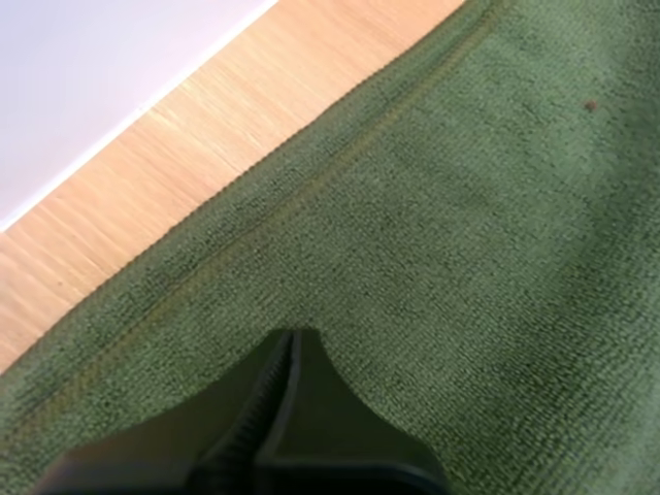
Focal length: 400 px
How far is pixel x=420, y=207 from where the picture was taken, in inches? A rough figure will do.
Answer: About 5 inches
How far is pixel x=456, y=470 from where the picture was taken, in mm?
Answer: About 119 millimetres
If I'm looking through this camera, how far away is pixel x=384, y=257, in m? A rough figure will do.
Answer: About 0.13 metres
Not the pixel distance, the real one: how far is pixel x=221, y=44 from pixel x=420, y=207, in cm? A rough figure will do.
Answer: About 9 centimetres
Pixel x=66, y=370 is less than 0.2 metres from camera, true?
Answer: Yep
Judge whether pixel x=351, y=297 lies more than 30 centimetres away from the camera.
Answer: Nope
